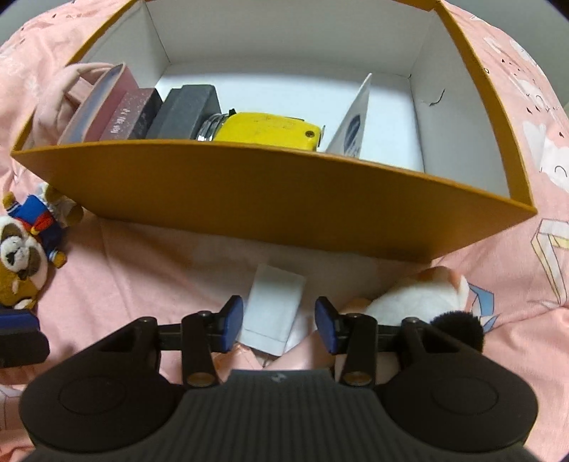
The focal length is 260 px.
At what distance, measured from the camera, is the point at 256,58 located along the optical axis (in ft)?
0.761

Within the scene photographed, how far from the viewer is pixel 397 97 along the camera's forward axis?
0.220 m

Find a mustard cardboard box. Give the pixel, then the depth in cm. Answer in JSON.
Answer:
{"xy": [256, 202], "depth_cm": 12.9}

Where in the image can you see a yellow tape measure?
(265, 128)

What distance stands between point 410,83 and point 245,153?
25.7 cm

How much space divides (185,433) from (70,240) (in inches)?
8.23

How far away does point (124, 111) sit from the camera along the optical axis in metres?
0.126

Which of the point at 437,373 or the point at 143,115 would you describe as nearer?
the point at 437,373

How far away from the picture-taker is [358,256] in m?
0.182

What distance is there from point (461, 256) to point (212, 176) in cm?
18.2

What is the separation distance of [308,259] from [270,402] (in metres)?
0.132

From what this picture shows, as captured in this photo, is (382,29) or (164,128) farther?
(382,29)

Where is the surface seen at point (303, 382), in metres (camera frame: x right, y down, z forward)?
(0.006, 0.035, 0.062)

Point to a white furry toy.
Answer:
[416,295]

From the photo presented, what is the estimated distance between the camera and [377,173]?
0.087 m

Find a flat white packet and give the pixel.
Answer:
(275,305)

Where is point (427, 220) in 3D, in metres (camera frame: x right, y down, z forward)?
(0.070, -0.013, 0.114)

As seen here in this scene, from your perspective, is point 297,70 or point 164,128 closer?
point 164,128

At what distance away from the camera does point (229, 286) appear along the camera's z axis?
17.7 centimetres

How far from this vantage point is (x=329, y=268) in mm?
180

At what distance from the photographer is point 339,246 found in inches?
6.69
